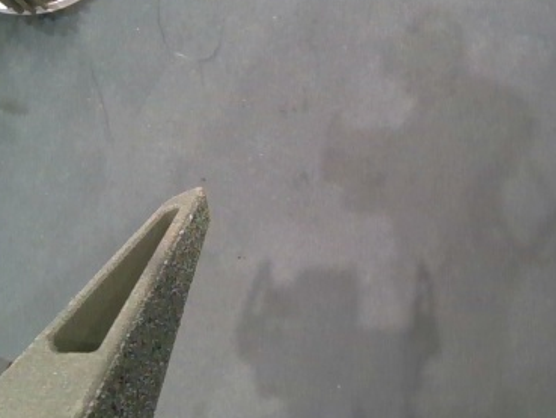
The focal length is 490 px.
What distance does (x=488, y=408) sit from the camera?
0.31 metres

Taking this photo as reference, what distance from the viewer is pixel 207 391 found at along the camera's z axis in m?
0.33

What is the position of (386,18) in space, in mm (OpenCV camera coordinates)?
(76, -133, 338)

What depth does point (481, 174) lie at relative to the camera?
32.2cm

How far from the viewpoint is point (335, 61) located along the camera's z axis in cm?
33.8

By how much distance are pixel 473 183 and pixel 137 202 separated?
227 millimetres

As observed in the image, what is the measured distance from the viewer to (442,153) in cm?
32.6

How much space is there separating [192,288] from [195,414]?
8.2 cm

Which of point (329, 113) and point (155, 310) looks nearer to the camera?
point (155, 310)

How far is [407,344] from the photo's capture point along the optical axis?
317 millimetres

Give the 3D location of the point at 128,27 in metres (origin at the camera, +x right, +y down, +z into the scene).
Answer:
(-0.099, -0.122, 0.352)

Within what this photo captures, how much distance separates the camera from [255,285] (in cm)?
32.9

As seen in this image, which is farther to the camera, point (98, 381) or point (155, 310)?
point (155, 310)

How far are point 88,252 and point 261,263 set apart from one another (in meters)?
0.11

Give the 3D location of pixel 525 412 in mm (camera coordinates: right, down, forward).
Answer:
(167, 138, 305)

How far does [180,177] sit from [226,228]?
0.05 m

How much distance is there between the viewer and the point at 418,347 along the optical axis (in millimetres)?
316

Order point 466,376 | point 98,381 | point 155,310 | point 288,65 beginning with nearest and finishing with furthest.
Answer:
1. point 98,381
2. point 155,310
3. point 466,376
4. point 288,65

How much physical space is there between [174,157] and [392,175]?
14.7 centimetres

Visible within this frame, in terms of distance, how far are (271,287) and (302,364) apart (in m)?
0.06

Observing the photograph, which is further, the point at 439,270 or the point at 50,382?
the point at 439,270

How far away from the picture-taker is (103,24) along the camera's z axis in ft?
1.16

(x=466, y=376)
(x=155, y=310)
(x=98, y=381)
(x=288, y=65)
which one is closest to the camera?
(x=98, y=381)
